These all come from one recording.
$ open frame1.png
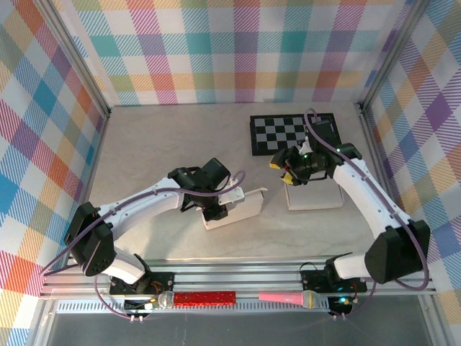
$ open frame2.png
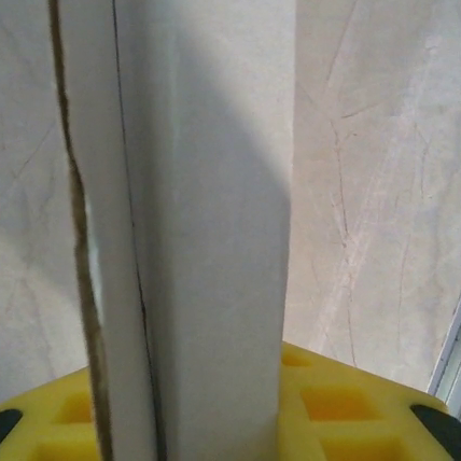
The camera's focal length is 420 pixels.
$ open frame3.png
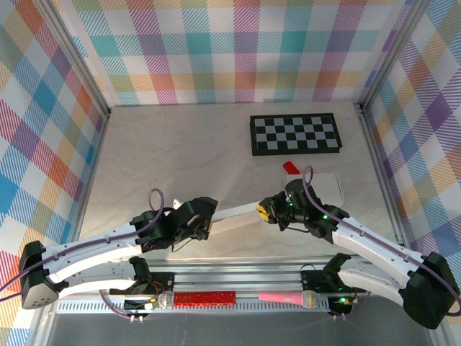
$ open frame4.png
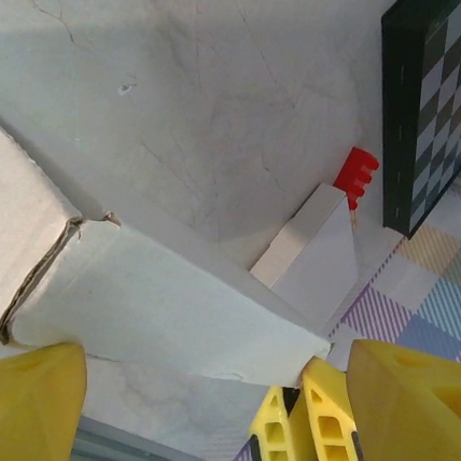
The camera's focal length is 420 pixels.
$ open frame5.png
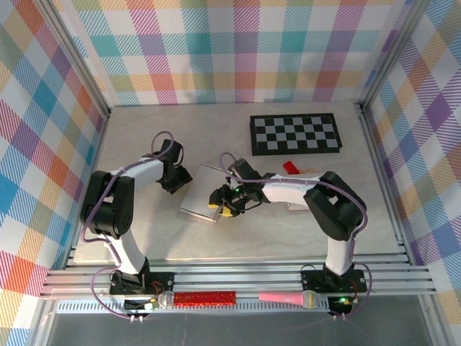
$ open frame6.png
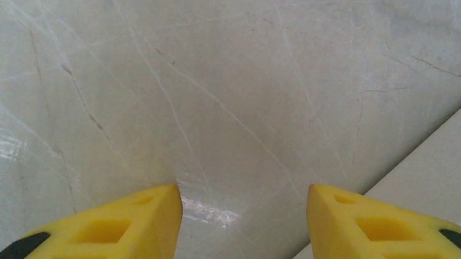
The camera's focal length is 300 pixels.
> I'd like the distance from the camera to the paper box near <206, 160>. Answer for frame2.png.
2.1 inches
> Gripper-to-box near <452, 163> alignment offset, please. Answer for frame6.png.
2.8 inches right, 0.2 inches up
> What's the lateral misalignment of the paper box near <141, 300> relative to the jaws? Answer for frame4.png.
0.7 inches left
